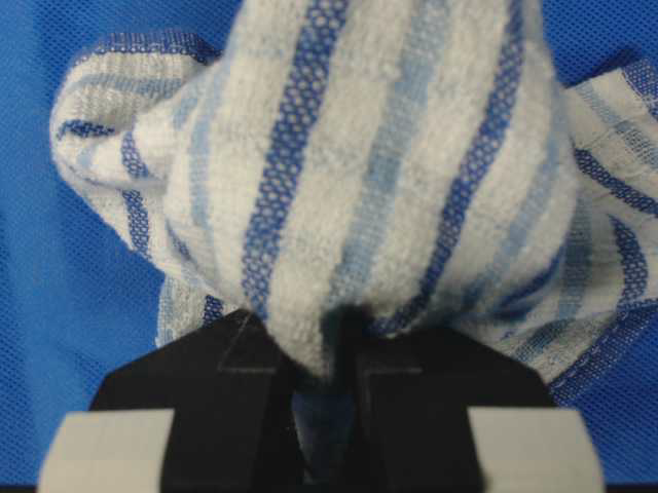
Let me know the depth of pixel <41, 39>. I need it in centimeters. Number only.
17.7
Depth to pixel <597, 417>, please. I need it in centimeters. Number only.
17.2
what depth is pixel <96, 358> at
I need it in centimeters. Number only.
18.2
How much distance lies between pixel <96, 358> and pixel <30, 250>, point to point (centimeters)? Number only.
3.5
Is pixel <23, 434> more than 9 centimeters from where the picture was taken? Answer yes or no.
Yes.
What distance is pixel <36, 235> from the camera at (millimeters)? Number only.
181
